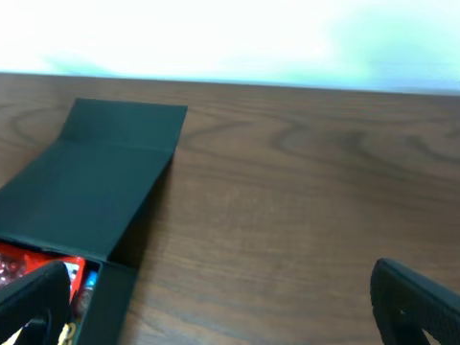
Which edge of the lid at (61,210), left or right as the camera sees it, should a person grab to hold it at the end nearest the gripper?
right
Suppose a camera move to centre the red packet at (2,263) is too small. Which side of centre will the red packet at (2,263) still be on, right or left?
left
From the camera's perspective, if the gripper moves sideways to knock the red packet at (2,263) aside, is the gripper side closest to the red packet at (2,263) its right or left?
left
